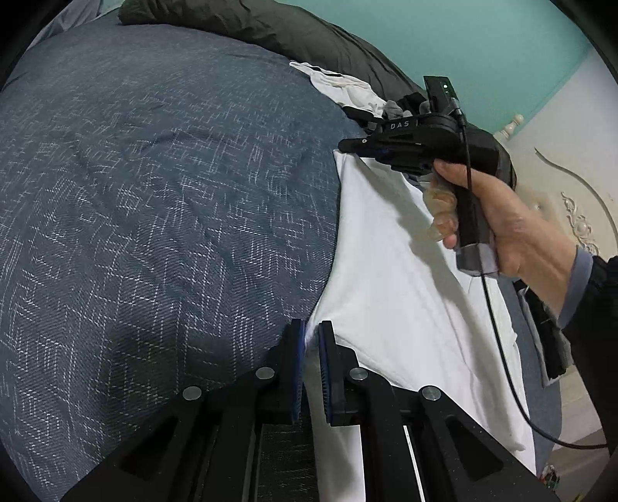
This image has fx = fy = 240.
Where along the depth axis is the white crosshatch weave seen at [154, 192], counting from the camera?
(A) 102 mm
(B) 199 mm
A
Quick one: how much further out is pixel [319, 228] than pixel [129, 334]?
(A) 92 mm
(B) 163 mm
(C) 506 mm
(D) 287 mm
A
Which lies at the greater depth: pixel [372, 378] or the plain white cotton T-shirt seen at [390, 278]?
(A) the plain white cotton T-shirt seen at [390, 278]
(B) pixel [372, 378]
A
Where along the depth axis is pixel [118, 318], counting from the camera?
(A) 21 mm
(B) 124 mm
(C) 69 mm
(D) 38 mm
C
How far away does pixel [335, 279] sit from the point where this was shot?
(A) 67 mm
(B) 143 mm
B
